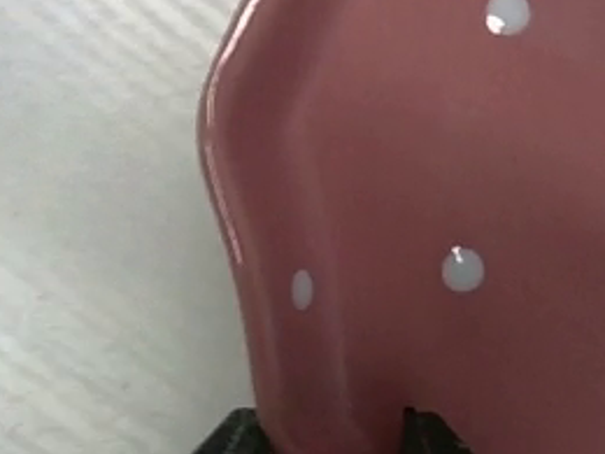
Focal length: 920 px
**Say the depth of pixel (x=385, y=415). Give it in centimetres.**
14.3 centimetres.

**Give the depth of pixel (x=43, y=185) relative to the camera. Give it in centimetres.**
15.0 centimetres.

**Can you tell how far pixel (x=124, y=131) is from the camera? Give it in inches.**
5.9 inches.

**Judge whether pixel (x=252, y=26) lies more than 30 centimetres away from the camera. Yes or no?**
No.

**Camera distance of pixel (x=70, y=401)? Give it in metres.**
0.153 metres.

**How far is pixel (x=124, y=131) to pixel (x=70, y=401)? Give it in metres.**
0.046 metres.

